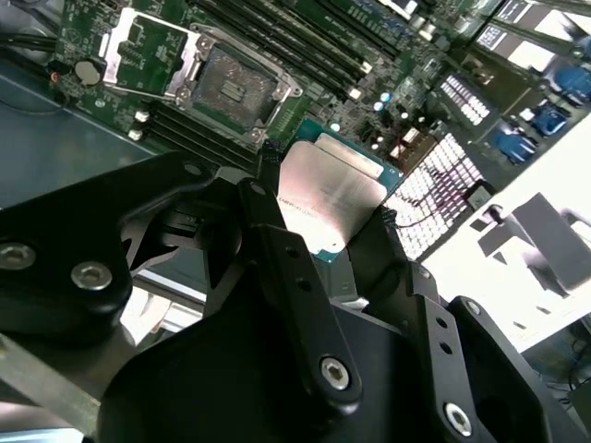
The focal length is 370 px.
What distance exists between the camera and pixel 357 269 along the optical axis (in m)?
0.143

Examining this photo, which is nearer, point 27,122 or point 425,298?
point 425,298

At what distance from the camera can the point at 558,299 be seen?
1.575ft

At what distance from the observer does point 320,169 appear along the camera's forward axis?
0.137 metres

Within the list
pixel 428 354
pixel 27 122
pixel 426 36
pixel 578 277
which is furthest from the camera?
pixel 27 122

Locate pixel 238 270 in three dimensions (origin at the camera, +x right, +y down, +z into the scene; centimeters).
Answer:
(-1.4, 1.3, 9.2)

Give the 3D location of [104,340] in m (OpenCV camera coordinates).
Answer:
(-0.033, 0.021, 0.064)

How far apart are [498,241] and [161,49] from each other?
371 millimetres

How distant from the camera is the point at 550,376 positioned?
6.683 ft

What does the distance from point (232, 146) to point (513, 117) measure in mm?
230

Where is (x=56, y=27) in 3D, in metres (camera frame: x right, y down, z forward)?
(-0.202, -0.164, 0.308)

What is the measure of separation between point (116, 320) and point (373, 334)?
0.054m

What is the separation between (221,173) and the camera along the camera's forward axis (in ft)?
0.391

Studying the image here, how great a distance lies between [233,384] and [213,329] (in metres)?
0.011

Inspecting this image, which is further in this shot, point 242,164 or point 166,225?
point 242,164

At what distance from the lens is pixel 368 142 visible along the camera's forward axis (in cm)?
33.7

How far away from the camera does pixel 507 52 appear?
0.964 feet

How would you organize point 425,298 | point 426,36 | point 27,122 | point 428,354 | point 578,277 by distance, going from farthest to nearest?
1. point 27,122
2. point 578,277
3. point 426,36
4. point 425,298
5. point 428,354

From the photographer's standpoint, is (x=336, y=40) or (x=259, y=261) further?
(x=336, y=40)

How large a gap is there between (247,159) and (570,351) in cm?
230.7

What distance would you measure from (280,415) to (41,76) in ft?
1.284

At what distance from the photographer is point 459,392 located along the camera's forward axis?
0.237 ft

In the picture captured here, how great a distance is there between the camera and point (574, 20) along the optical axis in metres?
0.298
